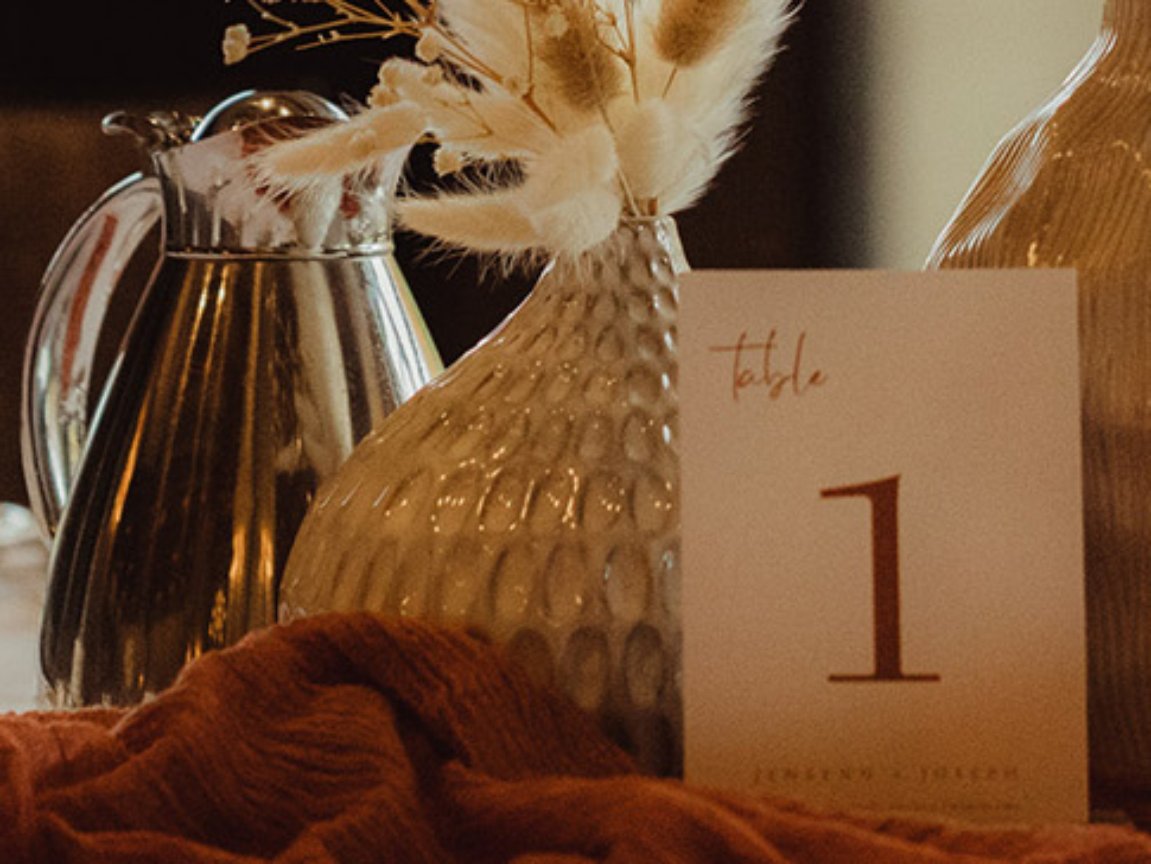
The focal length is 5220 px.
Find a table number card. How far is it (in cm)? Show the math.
Position in the image: (881, 537)
Edge pixels: (855, 271), (912, 812)
Size in the image = √((912 - 855)² + (812 - 271)²) = 544 px
True size ≈ 15.4 cm
Depth = focal length · true size / size in the image = 5220 · 15.4 / 544 = 147.8 cm
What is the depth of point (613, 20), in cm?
147.8
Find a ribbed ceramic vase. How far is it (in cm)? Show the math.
Position in the image: (535, 492)
Edge pixels: (490, 637), (625, 221)
Size in the image = √((625 - 490)² + (637 - 221)²) = 437 px
True size ≈ 12.5 cm
Depth = focal length · true size / size in the image = 5220 · 12.5 / 437 = 149.3 cm
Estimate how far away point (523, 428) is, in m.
1.513
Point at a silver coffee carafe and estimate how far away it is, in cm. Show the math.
Position in the image: (205, 388)
Edge pixels: (91, 703), (304, 96)
Size in the image = √((304 - 91)² + (703 - 96)²) = 643 px
True size ≈ 20.9 cm
Depth = focal length · true size / size in the image = 5220 · 20.9 / 643 = 169.7 cm
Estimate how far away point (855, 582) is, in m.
1.486
